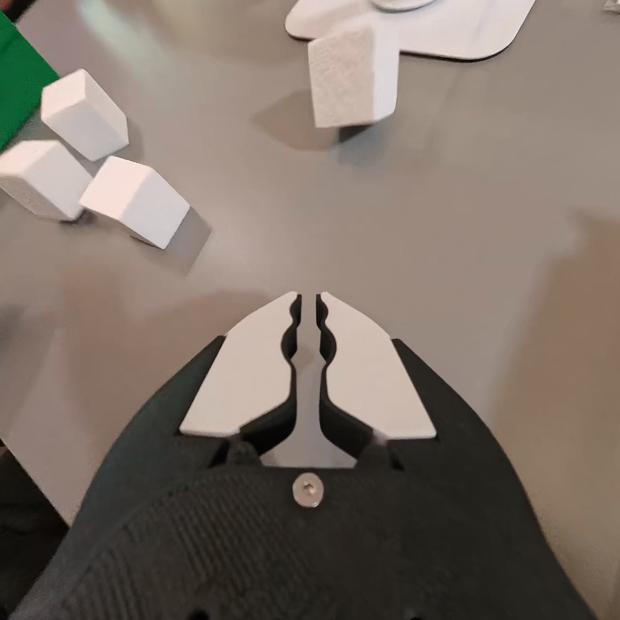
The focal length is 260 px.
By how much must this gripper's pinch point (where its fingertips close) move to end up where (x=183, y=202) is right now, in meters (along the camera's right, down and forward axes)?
(-0.113, -0.090, 0.089)

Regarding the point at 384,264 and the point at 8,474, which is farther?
the point at 8,474

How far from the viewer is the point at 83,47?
1.215 feet

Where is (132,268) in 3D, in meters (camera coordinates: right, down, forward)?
(-0.162, -0.038, 0.238)

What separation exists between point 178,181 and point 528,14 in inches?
13.39

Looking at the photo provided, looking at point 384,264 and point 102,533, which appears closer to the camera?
point 102,533

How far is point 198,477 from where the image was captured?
0.052 meters

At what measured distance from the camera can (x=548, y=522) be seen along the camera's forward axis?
0.130 m

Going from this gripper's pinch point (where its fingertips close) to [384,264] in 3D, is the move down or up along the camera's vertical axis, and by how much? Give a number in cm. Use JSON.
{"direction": "up", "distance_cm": 2.6}

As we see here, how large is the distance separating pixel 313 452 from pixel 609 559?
0.147m

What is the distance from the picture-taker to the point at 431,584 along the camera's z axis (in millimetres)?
40

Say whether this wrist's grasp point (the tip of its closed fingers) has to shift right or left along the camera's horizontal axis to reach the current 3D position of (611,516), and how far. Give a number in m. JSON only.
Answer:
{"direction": "right", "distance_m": 0.146}

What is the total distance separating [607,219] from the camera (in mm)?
163

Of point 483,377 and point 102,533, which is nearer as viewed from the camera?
point 102,533

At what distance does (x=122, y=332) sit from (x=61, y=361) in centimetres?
6.3

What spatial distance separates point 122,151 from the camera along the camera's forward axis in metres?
0.288

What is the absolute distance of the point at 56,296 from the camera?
248 mm

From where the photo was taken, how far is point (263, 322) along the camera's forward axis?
10.5cm

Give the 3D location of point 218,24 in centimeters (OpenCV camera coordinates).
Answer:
(-11.0, -34.6, 31.5)

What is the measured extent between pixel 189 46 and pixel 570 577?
55.5cm

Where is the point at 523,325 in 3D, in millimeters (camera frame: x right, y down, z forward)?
(129, 9, 157)

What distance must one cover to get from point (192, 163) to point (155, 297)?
0.461ft

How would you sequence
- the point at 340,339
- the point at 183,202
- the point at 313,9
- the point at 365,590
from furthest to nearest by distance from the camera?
the point at 313,9 → the point at 183,202 → the point at 340,339 → the point at 365,590

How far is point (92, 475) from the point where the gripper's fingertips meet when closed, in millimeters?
209

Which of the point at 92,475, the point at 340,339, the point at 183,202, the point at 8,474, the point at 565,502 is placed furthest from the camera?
the point at 8,474

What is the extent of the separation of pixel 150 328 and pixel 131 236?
100mm

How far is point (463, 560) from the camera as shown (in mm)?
42
